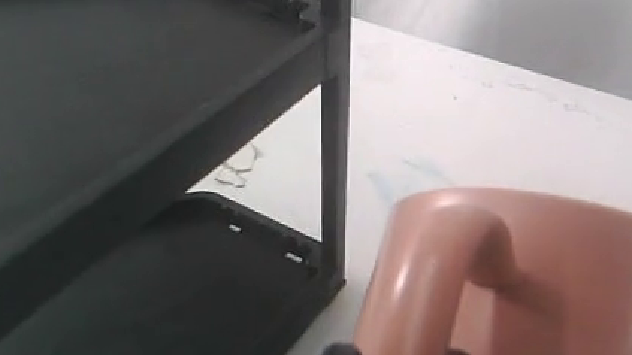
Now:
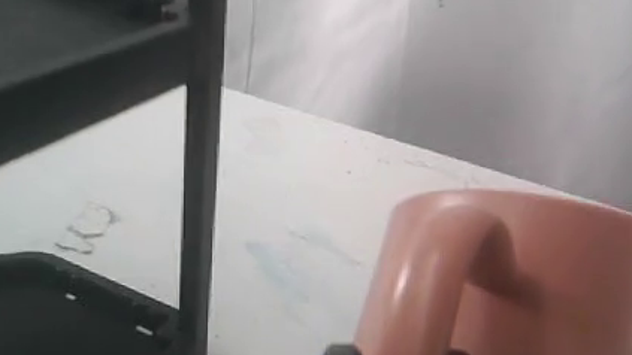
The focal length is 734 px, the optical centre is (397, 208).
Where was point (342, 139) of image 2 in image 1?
[447, 64]
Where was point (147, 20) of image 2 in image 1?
[287, 24]
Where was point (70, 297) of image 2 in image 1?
[234, 228]
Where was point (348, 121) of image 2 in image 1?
[453, 42]
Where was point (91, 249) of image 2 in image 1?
[244, 183]
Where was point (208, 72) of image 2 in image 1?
[337, 63]
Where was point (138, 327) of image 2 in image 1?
[288, 254]
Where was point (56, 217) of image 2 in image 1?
hidden
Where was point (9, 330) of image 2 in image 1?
[189, 259]
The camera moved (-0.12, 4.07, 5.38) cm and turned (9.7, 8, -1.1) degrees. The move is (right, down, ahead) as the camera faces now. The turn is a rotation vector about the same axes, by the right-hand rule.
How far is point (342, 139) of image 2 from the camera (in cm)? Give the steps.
In image 1: (447, 64)
Lens distortion: small
Corrected for the turn = (447, 64) rotated by (-9.7, -8, 1.1) degrees = (346, 190)
Parallax in y = 190 - 139 = 51 px
Pixels from centre = 190 - 208 = -18 px
Depth = (focal length * move down - pixels from centre * move ahead) / parallax = (734 * 4.07 - (-18) * 5.38) / 51 = (2987.38 - (-96.84)) / 51 = 3084.22 / 51 = 60.5 cm
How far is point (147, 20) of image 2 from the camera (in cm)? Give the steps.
In image 1: (287, 24)
Lens distortion: small
Corrected for the turn = (287, 24) rotated by (-9.7, -8, 1.1) degrees = (186, 145)
Parallax in y = 145 - 20 = 125 px
Pixels from centre = 145 - 208 = -63 px
Depth = (focal length * move down - pixels from centre * move ahead) / parallax = (734 * 4.07 - (-63) * 5.38) / 125 = (2987.38 - (-338.94)) / 125 = 3326.32 / 125 = 26.6 cm
